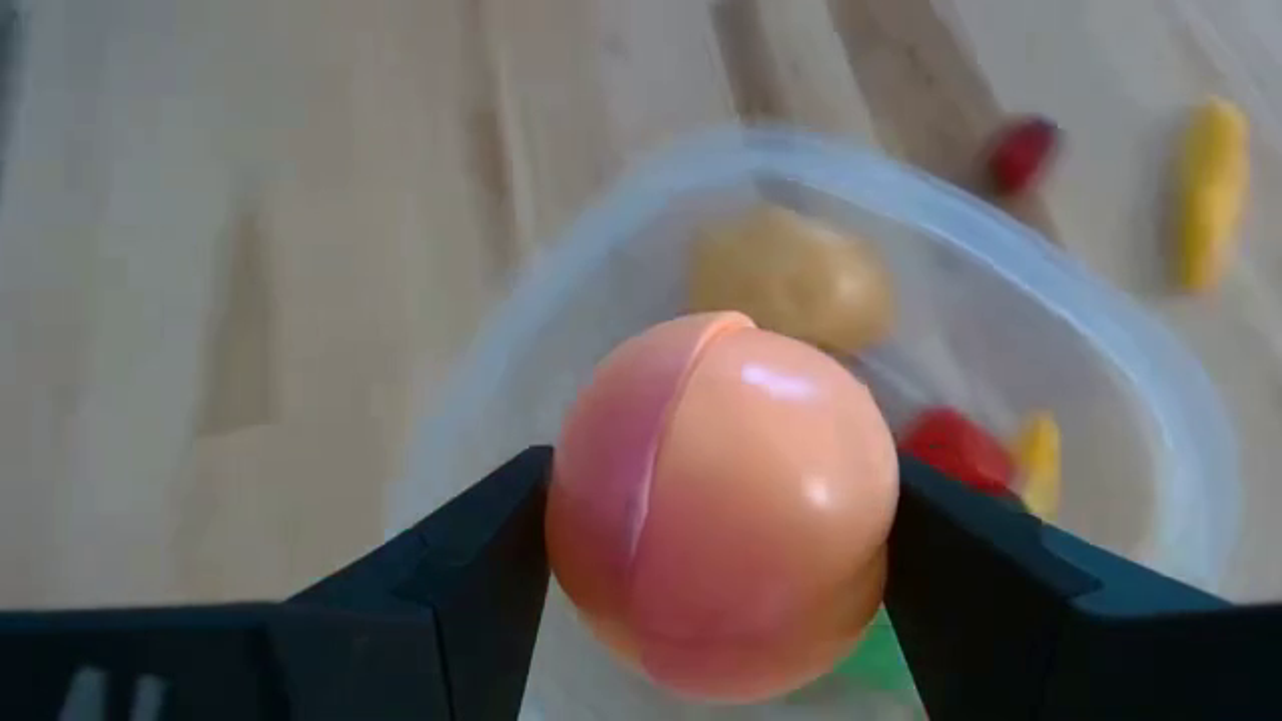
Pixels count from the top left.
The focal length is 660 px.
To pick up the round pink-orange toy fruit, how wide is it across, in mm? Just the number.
48
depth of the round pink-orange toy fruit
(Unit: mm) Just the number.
79
